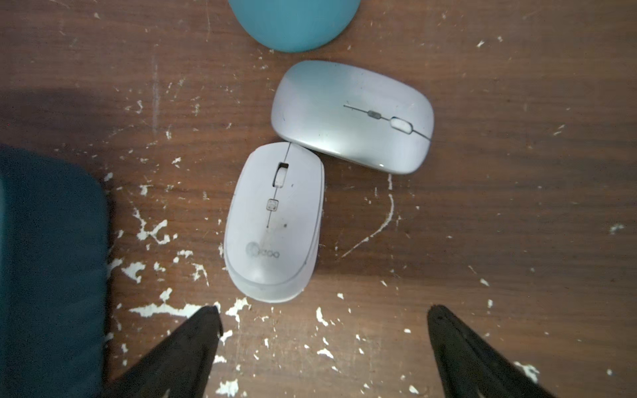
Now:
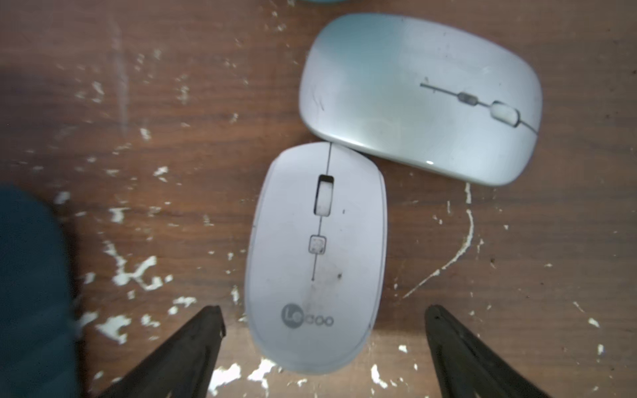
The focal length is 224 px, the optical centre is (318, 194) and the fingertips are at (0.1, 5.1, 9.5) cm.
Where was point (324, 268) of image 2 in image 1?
[275, 220]
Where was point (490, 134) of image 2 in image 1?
[391, 138]
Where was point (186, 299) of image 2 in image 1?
[186, 252]
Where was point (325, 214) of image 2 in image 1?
[280, 186]
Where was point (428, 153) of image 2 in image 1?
[351, 150]
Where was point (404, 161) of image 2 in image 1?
[338, 155]
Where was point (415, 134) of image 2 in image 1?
[343, 137]
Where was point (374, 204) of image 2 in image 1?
[314, 181]
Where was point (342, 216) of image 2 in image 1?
[291, 188]
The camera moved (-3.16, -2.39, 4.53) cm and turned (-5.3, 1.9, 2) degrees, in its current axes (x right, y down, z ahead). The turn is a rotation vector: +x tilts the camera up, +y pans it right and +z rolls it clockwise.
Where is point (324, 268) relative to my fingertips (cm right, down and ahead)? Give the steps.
Match in image 1: (275, 220)
Lens distortion: small
With the camera's turn undone = (275, 220) rotated by (5.3, -1.9, -2) degrees = (268, 201)
Shift in y = 201 − 268 = -67 px
Pixels from centre = 201 − 194 = 7 px
Depth = (focal length × move down − pixels from centre × move ahead) ÷ shift = (224 × (-2.39) − 7 × 4.53) ÷ (-67) = (-535.36 − 31.71) ÷ (-67) = -567.07 ÷ (-67) = 8.5 cm
Right of the camera ≈ 0.2 cm
Down from the camera ≈ 2.6 cm
From the fingertips = (right, down, depth) − fingertips = (0.2, 2.6, 8.5) − (0.1, 5.1, 9.5) = (0.1, -2.5, -1.0) cm
Between the fingers? no
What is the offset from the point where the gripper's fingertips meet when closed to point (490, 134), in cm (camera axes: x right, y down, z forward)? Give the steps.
Match in image 1: (391, 138)
Lens distortion: small
With the camera's turn undone = (391, 138) rotated by (5.3, -1.9, -2) degrees = (382, 114)
Shift in x = 382 − 490 = -108 px
Pixels from centre = 382 − 318 = 64 px
Depth = (focal length × move right − pixels from centre × move ahead) ÷ shift = (224 × (-3.16) − 64 × 4.53) ÷ (-108) = (-707.84 − 289.92) ÷ (-108) = -997.76 ÷ (-108) = 9.2 cm
Right of the camera ≈ 7.1 cm
Down from the camera ≈ -2.3 cm
From the fingertips = (right, down, depth) − fingertips = (7.1, -2.3, 9.2) − (0.1, 5.1, 9.5) = (7.0, -7.4, -0.3) cm
Between the fingers? no
